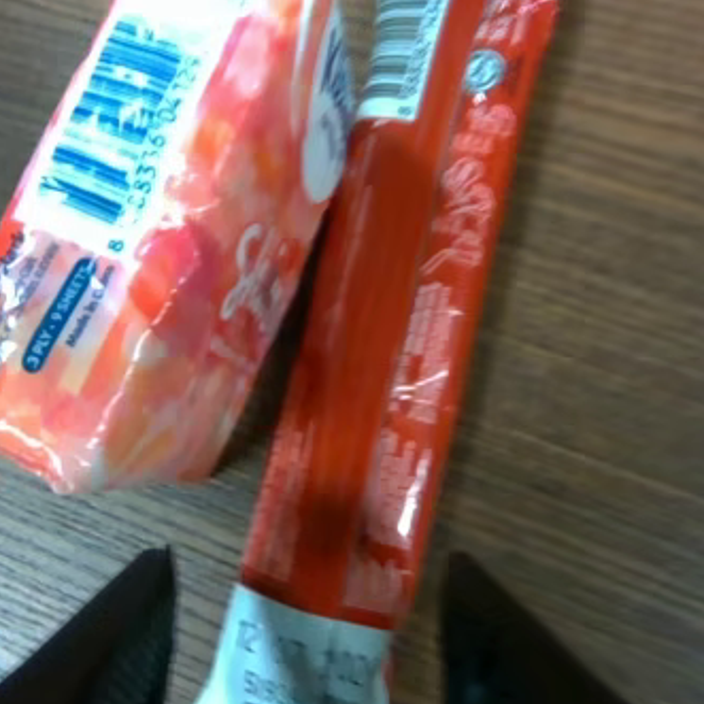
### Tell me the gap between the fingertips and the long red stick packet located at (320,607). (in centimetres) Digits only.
1.5

